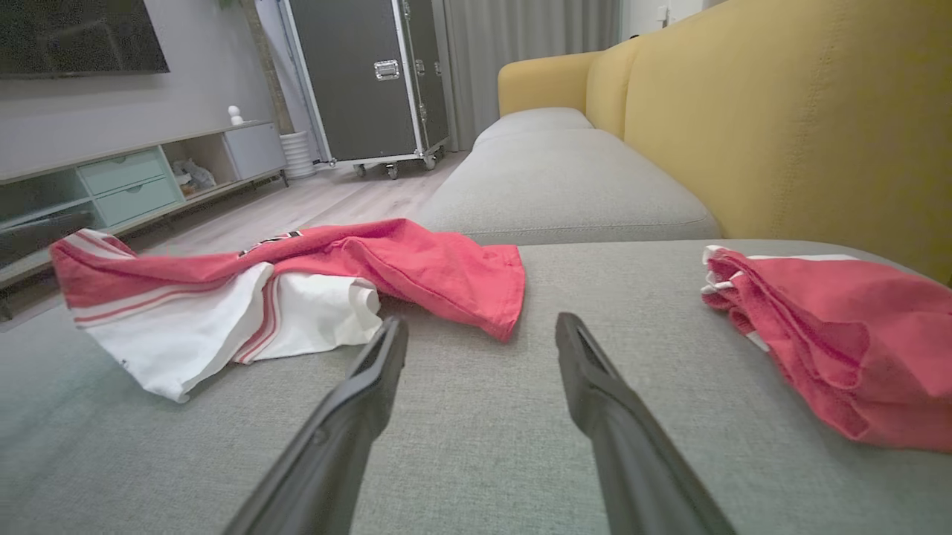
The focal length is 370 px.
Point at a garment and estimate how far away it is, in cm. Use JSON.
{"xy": [269, 302], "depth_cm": 29.9}
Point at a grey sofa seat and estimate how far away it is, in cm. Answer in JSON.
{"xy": [550, 186], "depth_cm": 69.0}
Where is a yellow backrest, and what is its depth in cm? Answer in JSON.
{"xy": [788, 108], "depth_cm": 46.3}
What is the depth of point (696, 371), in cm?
22.7
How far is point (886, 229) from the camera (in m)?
0.47
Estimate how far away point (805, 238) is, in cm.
50.2
